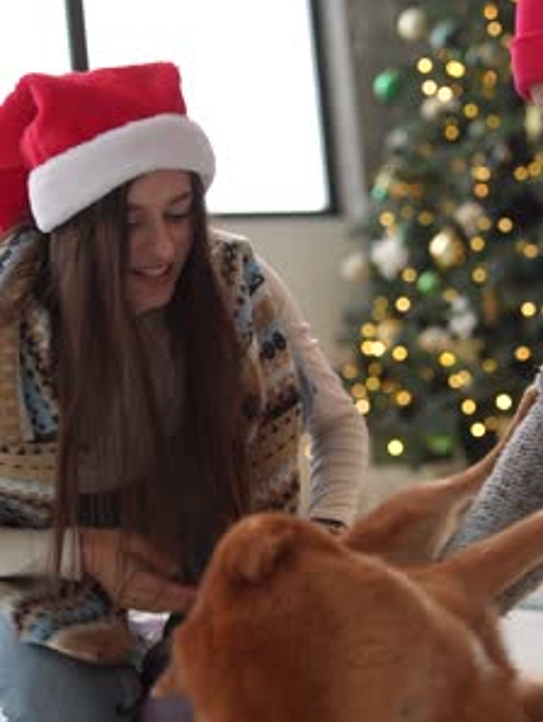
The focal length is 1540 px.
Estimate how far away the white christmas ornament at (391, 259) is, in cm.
438.3
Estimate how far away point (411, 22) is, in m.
4.359
